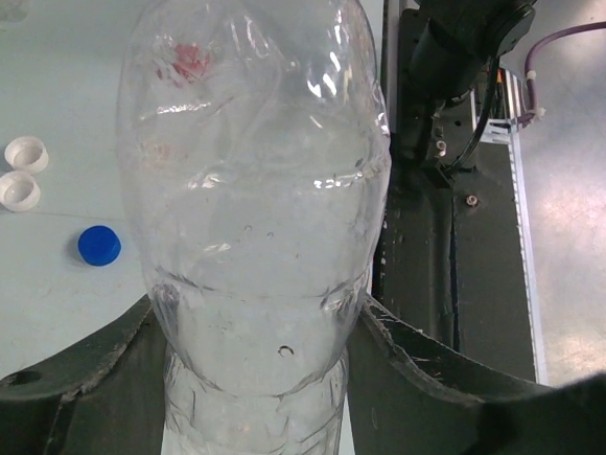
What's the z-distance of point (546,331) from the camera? 14.3 inches
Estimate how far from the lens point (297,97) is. 3.2 inches
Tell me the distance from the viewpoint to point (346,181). 3.3 inches
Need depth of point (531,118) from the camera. 18.0 inches
